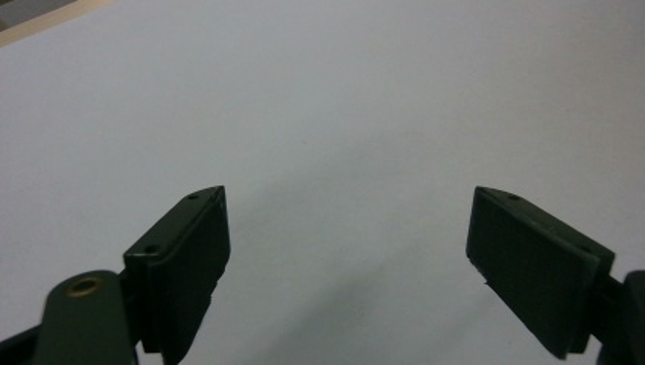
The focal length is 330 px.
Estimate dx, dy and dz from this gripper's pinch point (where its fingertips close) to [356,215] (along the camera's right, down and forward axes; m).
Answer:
(0.008, 0.009, 0.053)

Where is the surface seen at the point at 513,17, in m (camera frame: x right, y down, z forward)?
(0.139, -0.120, 0.238)

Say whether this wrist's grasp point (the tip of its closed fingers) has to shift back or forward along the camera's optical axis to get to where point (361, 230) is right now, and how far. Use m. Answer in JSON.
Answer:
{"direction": "forward", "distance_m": 0.048}

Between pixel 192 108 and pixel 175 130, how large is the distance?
0.066 feet

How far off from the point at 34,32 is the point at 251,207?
32.0cm

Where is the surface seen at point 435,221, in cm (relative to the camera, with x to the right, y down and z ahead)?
(5.5, 1.9, 15.9)

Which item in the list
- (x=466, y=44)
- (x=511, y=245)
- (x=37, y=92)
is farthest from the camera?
(x=37, y=92)

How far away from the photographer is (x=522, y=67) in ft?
0.686

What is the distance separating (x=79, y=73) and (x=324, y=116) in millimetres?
212

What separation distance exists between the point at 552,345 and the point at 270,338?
0.104m

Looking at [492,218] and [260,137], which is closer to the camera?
[492,218]

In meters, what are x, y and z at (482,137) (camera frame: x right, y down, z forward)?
(0.089, -0.025, 0.183)

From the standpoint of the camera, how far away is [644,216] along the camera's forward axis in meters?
0.147

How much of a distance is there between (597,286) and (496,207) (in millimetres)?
28

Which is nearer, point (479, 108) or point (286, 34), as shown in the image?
point (479, 108)

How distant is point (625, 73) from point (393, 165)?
0.501ft

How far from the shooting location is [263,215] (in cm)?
17.3

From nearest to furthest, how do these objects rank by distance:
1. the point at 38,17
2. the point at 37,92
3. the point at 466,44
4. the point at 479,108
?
1. the point at 479,108
2. the point at 466,44
3. the point at 37,92
4. the point at 38,17

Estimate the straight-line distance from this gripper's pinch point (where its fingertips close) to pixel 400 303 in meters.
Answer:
0.057

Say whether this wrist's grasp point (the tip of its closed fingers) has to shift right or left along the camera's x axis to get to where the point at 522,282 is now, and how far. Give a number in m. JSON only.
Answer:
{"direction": "right", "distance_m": 0.040}

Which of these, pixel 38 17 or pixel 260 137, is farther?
pixel 38 17

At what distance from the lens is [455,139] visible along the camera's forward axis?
0.184 metres

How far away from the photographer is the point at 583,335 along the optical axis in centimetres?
7.0

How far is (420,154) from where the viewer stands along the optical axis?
0.596 ft

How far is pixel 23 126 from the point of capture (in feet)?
0.774

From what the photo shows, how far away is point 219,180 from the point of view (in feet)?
0.620

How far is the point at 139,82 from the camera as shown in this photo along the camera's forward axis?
0.815ft
